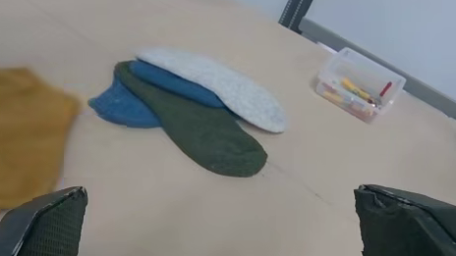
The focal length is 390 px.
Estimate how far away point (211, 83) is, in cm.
39.3
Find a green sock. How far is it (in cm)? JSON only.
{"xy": [203, 131], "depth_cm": 36.4}
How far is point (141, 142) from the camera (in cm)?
33.9
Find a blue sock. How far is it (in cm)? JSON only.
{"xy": [148, 73], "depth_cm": 38.3}
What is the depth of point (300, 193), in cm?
35.1
